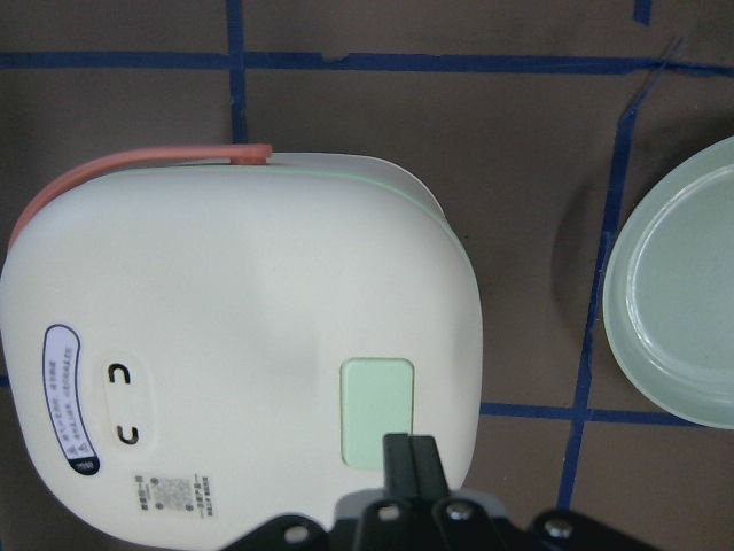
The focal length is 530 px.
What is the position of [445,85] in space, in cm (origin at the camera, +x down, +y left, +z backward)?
(-11.6, -4.4, -32.9)

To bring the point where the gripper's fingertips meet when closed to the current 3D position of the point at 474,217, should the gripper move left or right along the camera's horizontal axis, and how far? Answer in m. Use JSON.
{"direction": "right", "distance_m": 0.056}

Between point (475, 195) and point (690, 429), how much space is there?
0.24 meters

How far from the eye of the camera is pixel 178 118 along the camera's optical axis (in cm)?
34.7

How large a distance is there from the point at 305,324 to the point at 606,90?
251mm

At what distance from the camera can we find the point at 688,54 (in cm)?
31.4

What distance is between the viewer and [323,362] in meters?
0.19

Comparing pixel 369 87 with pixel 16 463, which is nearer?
pixel 369 87

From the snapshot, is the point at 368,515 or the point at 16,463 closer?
the point at 368,515

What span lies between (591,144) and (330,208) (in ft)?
0.73

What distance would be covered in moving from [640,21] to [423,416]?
0.887 feet

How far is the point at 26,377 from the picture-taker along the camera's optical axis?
19.9 centimetres

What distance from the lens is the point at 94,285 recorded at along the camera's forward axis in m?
0.19

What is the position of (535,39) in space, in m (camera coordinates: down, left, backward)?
(-0.140, -0.097, -0.318)

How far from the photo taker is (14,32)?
339mm

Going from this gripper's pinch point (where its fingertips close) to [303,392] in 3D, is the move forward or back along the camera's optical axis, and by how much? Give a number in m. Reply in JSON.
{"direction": "forward", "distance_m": 0.033}

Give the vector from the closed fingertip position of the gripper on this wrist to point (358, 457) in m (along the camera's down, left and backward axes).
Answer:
(0.010, 0.017, -0.041)

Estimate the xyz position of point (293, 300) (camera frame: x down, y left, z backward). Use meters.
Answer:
(0.010, 0.028, -0.184)

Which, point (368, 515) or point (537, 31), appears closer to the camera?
point (368, 515)

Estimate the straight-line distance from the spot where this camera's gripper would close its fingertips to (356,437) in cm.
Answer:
4.2

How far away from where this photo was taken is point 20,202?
0.37 m

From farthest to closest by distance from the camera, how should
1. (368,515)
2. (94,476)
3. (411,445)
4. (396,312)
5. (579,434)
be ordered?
(579,434)
(94,476)
(396,312)
(411,445)
(368,515)

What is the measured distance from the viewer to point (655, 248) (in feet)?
1.11

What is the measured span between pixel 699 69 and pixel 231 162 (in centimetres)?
28.6

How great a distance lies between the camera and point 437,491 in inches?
4.93

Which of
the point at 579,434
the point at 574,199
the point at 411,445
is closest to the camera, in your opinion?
the point at 411,445

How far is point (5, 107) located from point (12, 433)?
0.27 metres
